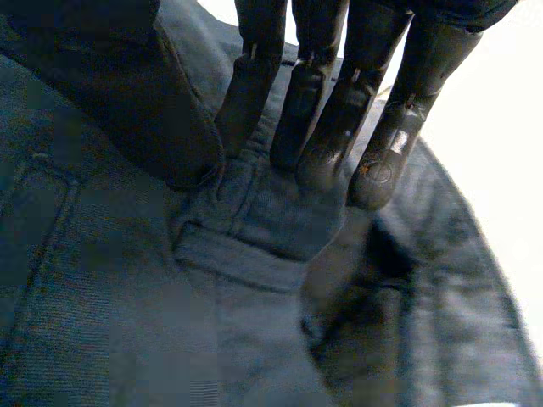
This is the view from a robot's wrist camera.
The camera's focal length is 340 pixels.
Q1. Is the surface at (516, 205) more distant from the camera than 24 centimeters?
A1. yes

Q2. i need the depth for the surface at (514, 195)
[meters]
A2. Around 0.536 meters.

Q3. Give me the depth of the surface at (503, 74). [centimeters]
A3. Somewhere near 61.8 centimeters.

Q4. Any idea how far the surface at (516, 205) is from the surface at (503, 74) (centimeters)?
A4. Just about 26.4 centimeters.

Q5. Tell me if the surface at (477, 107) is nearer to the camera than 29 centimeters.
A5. no

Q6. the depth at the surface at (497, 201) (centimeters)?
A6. Estimated at 55.0 centimeters.

